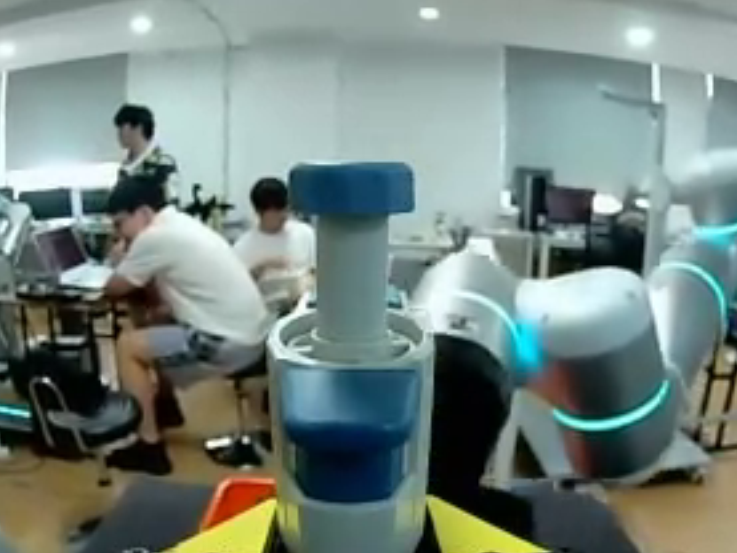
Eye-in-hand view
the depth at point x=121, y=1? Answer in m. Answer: about 3.40 m
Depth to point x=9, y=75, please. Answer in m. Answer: about 5.11 m
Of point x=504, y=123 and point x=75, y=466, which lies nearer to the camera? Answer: point x=75, y=466
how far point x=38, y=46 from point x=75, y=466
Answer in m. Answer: about 4.15 m
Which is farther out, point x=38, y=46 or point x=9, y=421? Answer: point x=38, y=46
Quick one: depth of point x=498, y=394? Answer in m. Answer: about 0.27 m
